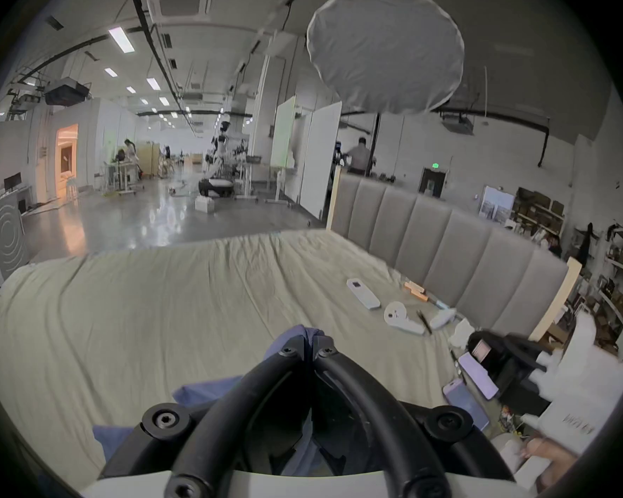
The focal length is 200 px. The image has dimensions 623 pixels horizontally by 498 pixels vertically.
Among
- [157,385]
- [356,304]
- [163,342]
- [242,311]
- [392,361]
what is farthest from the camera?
[356,304]

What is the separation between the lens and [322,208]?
2.85 meters

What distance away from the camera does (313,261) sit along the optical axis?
2.583ft

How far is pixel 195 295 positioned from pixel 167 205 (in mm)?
3277

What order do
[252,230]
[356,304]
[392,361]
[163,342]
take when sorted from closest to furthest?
[163,342] < [392,361] < [356,304] < [252,230]

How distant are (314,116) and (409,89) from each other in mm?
2544

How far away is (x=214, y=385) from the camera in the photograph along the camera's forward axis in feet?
0.90

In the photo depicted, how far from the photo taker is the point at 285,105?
341.7cm

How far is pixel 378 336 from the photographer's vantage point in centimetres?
47.2

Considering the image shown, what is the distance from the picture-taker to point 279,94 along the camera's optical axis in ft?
15.30

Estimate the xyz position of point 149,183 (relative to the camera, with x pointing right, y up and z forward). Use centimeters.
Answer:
(-465.6, 192.6, 434.9)

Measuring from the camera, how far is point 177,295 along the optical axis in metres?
0.47

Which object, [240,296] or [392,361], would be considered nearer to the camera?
[392,361]

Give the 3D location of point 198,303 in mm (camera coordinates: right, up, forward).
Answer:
(-303, -147, 470)

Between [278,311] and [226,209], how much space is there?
112.69 inches

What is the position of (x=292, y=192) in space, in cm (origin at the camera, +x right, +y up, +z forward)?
(-38.3, 114.3, 391.2)

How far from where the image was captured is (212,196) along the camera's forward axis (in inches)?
140.00

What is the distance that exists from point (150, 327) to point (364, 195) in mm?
960

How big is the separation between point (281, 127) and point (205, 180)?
189.7 cm

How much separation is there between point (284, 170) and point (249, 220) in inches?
77.38

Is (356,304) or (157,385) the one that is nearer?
(157,385)

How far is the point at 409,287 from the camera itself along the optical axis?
27.13 inches

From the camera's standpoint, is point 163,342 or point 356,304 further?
point 356,304
